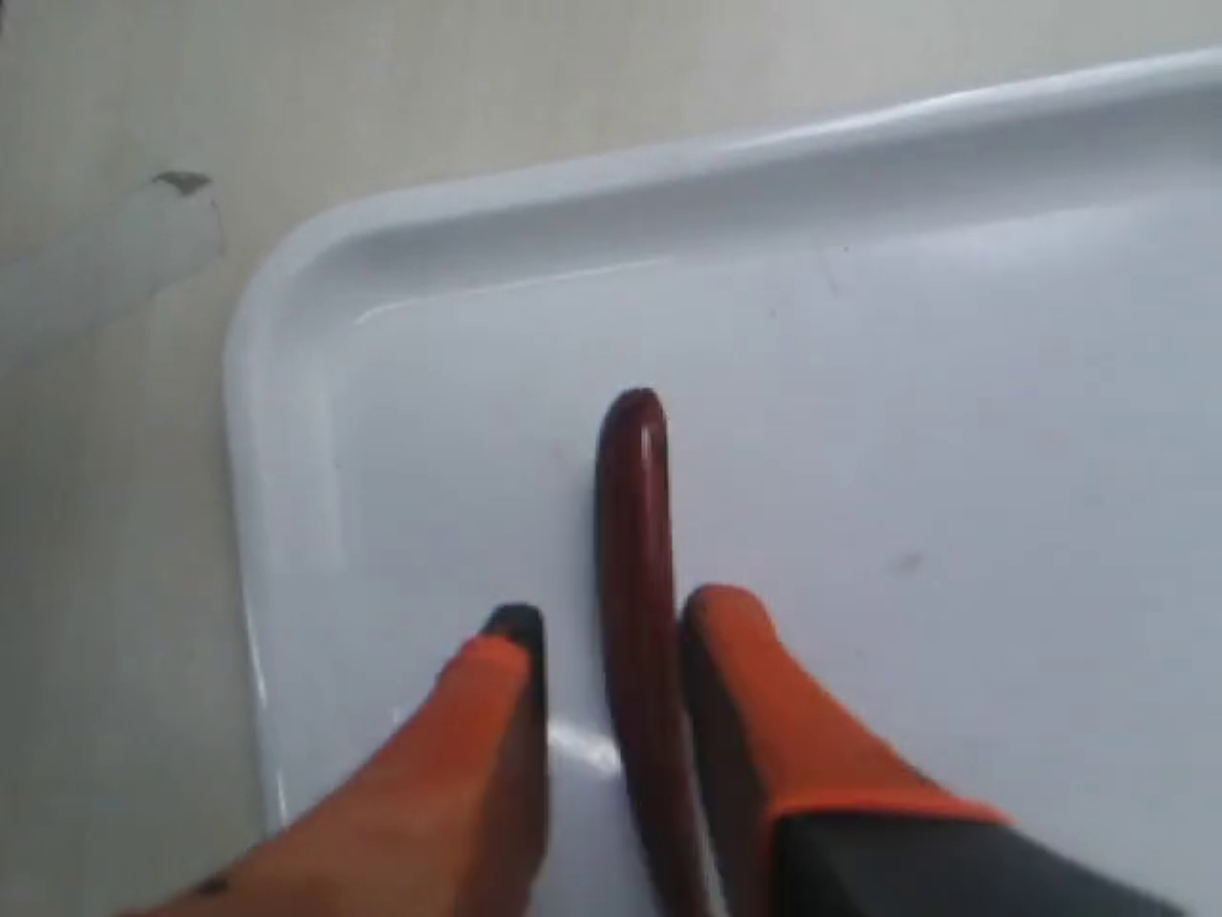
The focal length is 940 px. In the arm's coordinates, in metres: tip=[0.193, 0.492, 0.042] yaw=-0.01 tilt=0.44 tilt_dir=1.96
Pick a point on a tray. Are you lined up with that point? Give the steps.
Tray: pixel (957, 381)
Where the gripper would land: (643, 648)
Gap right in the image ≈ 0.050 m
Gap up in the image ≈ 0.042 m
Image right, in the arm's axes = (cos(yaw), sin(yaw)) = (cos(-0.01), sin(-0.01)) = (1.000, -0.010)
Image up, in the arm's axes = (-sin(yaw), cos(yaw)) = (0.010, 1.000)
Move = gap right × image right + gap up × image up = 0.050 × (1.000, -0.010) + 0.042 × (0.010, 1.000) = (0.050, 0.042) m
Goal = tip + move = (0.193, 0.492) + (0.050, 0.042) = (0.243, 0.534) m
Length of the move = √(0.050² + 0.042²) = 0.065 m
Lined up (within 0.02 m)? 0.065 ≥ 0.02, so no
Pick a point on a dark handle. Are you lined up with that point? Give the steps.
Dark handle: pixel (634, 514)
Where the gripper would land: (643, 648)
Gap right in the image ≈ -0.001 m
Gap up in the image ≈ 0.020 m
Image right, in the arm's axes = (cos(yaw), sin(yaw)) = (cos(-0.01), sin(-0.01)) = (1.000, -0.010)
Image up, in the arm's axes = (-sin(yaw), cos(yaw)) = (0.010, 1.000)
Move = gap right × image right + gap up × image up = -0.001 × (1.000, -0.010) + 0.020 × (0.010, 1.000) = (-0.001, 0.020) m
Goal = tip + move = (0.193, 0.492) + (-0.001, 0.020) = (0.192, 0.512) m
Length of the move = √((-0.001)² + 0.020²) = 0.02002 m
Lined up (within 0.02 m)? 0.02002 ≥ 0.02, so no
